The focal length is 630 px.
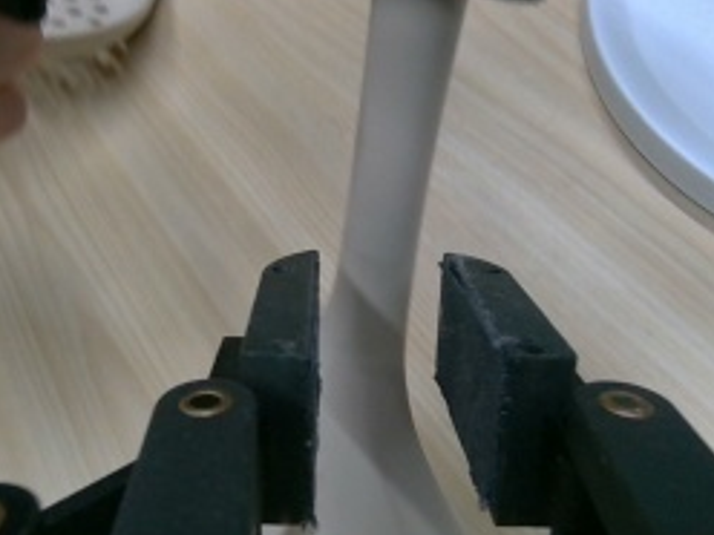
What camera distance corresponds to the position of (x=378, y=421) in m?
0.166

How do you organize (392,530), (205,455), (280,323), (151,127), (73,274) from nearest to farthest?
1. (205,455)
2. (280,323)
3. (392,530)
4. (73,274)
5. (151,127)

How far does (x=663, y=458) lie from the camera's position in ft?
0.206

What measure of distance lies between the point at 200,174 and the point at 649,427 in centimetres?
18.7

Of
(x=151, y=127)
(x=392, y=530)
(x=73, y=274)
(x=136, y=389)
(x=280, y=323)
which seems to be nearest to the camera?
(x=280, y=323)

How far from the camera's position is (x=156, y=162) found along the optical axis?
23.0cm

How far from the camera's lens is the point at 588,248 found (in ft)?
0.625

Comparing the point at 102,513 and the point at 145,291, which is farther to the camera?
the point at 145,291

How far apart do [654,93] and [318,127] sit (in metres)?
0.111

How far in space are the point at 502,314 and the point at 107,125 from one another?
206mm

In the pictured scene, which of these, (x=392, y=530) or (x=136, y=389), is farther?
(x=136, y=389)

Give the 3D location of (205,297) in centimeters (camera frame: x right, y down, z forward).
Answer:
(-4.9, 1.0, 20.1)

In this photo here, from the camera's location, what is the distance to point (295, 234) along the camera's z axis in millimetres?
207

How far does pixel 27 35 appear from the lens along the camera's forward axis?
0.457 ft

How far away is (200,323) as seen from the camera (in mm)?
198

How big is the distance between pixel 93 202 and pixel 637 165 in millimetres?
187

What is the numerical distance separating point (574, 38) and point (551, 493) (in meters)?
0.192

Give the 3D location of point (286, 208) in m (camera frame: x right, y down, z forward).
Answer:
(-0.024, -0.020, 0.212)

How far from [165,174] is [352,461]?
126 mm

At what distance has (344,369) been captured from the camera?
6.55 inches

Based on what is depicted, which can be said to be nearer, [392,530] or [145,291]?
[392,530]

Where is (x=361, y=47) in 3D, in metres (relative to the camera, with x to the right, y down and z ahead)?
(0.001, -0.085, 0.241)

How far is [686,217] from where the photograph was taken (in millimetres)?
190
